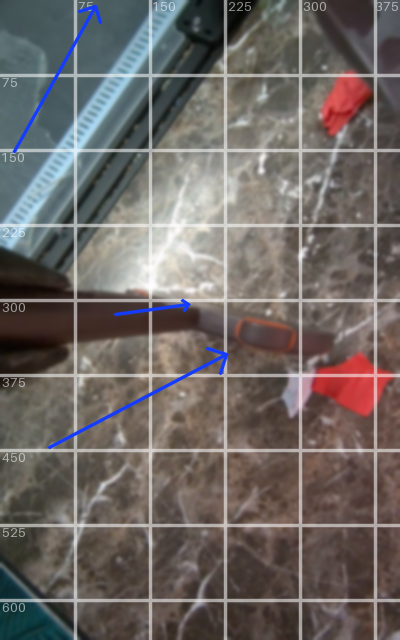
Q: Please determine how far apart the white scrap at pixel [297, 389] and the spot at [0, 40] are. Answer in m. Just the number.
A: 0.687
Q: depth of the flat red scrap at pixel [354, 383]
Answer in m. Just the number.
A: 0.288
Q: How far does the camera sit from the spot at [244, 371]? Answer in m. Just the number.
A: 0.314
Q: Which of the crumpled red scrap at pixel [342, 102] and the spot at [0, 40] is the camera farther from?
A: spot at [0, 40]
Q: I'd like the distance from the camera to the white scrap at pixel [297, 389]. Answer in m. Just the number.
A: 0.282
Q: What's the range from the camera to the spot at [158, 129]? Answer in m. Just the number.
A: 0.354
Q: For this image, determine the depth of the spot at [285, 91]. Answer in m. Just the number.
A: 0.331
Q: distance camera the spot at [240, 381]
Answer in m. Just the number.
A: 0.314
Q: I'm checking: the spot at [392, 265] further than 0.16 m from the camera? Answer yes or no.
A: Yes
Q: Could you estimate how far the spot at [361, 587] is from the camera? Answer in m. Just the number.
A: 0.286
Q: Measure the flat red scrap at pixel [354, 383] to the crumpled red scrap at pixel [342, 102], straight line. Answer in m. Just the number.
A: 0.352
